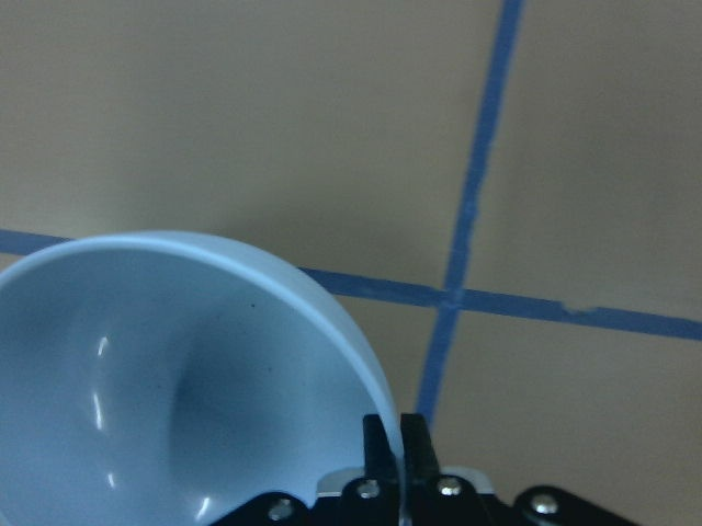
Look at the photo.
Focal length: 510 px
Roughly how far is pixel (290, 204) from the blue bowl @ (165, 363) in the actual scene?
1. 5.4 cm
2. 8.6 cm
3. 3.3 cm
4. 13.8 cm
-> 2
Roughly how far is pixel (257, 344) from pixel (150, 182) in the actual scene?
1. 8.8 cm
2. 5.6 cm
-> 1
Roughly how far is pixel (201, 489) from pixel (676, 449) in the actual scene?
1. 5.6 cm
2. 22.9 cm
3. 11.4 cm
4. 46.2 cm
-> 2
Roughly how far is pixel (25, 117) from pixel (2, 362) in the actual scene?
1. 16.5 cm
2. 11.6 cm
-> 2
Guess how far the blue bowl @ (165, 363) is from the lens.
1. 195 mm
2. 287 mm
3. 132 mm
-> 1
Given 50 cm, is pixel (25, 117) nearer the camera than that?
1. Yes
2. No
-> 1
